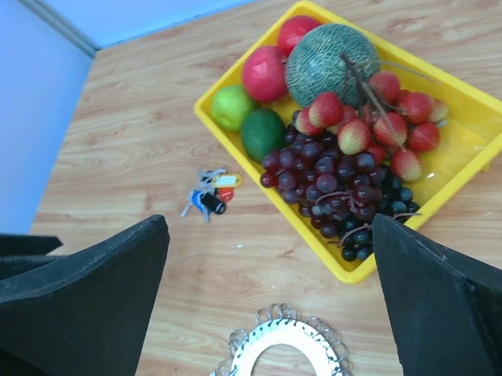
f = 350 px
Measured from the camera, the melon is 40.0 centimeters away.
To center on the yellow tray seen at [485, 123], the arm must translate right.
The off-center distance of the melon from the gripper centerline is 5.7 centimeters to the right.
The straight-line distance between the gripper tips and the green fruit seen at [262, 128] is 33.4 centimeters.
